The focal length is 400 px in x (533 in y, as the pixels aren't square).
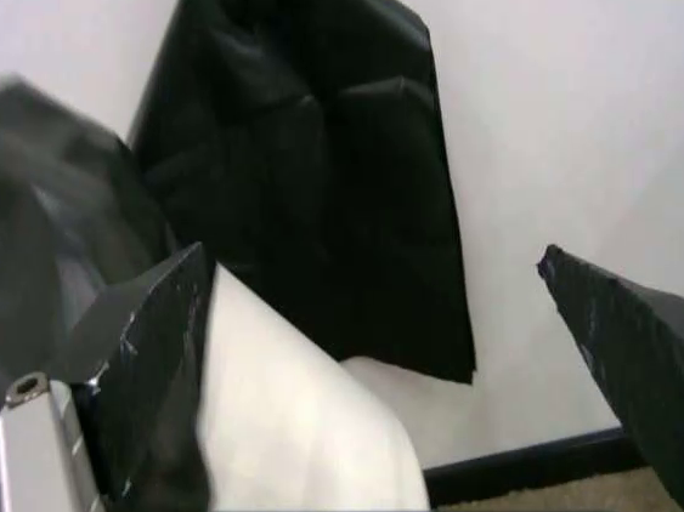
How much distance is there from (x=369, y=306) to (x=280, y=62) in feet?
0.704

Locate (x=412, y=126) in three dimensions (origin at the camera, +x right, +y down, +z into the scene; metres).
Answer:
(0.061, -0.084, 0.344)

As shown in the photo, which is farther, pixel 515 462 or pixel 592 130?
pixel 515 462

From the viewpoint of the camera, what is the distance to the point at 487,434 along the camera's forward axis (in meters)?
0.514

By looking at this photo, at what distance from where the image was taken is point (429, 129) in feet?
1.123

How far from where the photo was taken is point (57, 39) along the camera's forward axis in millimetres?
377

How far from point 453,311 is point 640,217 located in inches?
7.99

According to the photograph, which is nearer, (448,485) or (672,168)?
(672,168)

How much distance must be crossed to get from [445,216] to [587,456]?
34.4 centimetres

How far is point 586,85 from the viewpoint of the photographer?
370 mm

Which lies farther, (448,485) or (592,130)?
(448,485)

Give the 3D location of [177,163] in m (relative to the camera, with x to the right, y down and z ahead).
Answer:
(-0.154, -0.065, 0.364)

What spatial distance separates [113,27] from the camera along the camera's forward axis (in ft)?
1.220

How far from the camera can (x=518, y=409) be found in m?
0.498

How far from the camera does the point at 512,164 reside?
0.398m

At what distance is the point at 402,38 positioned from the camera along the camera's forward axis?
1.073ft

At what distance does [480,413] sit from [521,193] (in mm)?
219
